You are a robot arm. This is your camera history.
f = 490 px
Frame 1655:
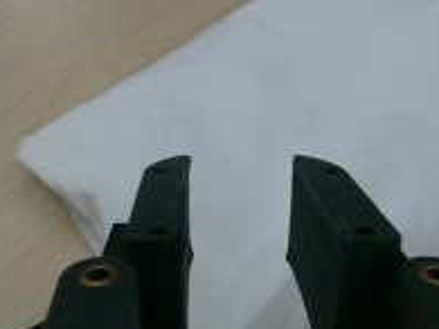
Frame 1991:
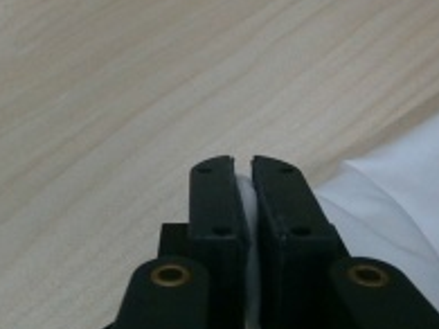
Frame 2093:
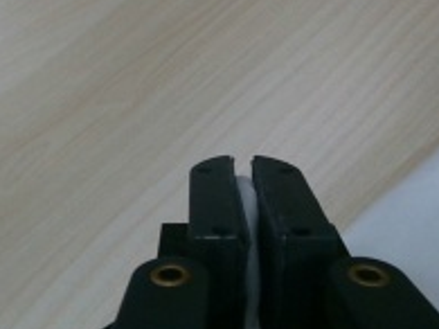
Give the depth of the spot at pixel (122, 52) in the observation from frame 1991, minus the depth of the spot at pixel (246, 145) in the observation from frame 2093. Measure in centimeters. -6.3 cm.
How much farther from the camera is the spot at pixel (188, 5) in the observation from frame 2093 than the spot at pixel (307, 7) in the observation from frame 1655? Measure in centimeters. 4.4 cm.
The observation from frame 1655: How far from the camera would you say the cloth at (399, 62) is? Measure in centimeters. 24.7 cm.
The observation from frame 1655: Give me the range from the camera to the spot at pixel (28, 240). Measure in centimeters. 18.2 cm.
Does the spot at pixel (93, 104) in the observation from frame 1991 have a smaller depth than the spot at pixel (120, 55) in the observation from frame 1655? Yes.
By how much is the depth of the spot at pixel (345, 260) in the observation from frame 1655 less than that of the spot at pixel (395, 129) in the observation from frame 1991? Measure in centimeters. 14.2 cm.
